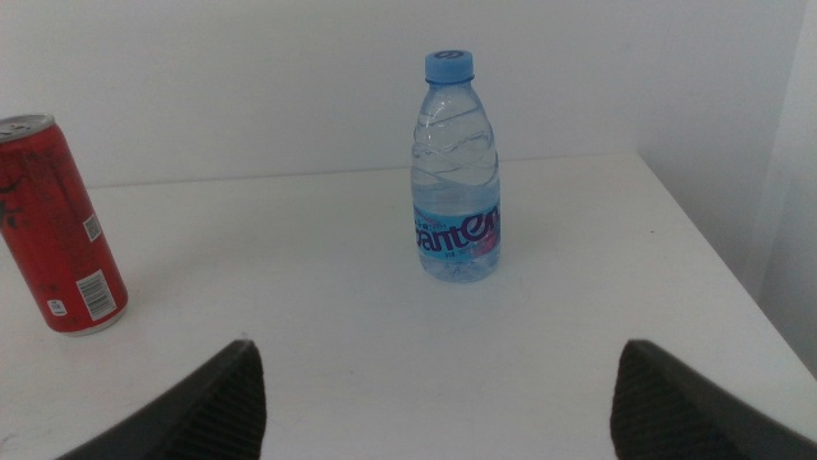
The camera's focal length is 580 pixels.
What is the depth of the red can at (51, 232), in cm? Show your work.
Real size ≈ 15.5 cm
Edges: (6, 119), (91, 331)
Apparent size = √((91 - 6)² + (331 - 119)²) = 228 px
Distance from the camera = focal length · real size / apparent size = 580 · 15.5 / 228 = 39.4 cm
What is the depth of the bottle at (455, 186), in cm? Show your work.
Real size ≈ 16.5 cm
Edges: (449, 50), (460, 281)
Apparent size = √((460 - 449)² + (281 - 50)²) = 231 px
Distance from the camera = focal length · real size / apparent size = 580 · 16.5 / 231 = 41.4 cm
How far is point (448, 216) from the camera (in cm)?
40.5
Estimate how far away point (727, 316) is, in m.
0.389
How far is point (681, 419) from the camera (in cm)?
9.2
